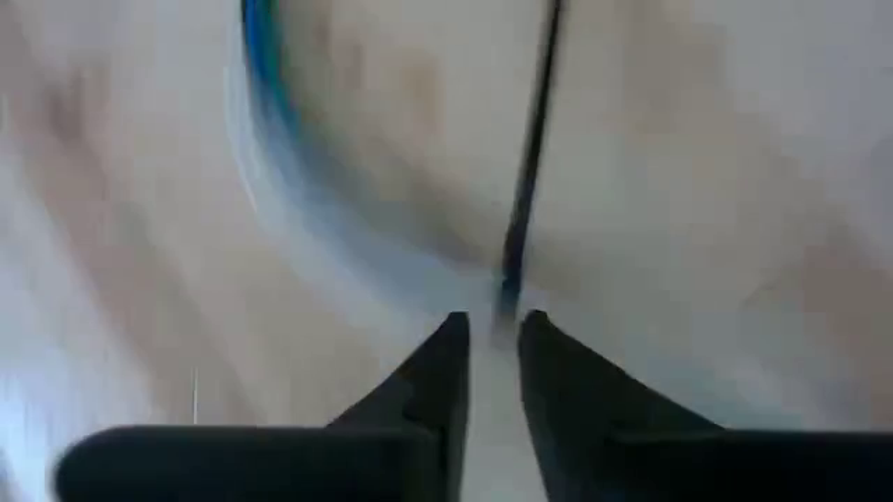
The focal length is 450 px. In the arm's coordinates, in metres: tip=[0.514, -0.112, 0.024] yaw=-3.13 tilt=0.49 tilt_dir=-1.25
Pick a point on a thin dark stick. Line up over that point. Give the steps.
Thin dark stick: at (516, 236)
Where the gripper would land: (497, 328)
Error right in the image ≈ 0.006 m
Error up in the image ≈ 0.027 m
Image right, in the arm's axes = (cos(yaw), sin(yaw)) = (cos(-3.13), sin(-3.13)) = (-1.000, -0.012)
Image up, in the arm's axes = (-sin(yaw), cos(yaw)) = (0.012, -1.000)
Move = error right · image right + error up · image up = 0.006 · (-1.000, -0.012) + 0.027 · (0.012, -1.000) = (-0.006, -0.027) m
Target = tip + move = (0.514, -0.112) + (-0.006, -0.027) = (0.508, -0.139) m
Distance to move = √((-0.006)² + (-0.027)²) = 0.028 m
Lined up before the move (within 0.02 m)? 0.028 ≥ 0.02, so no
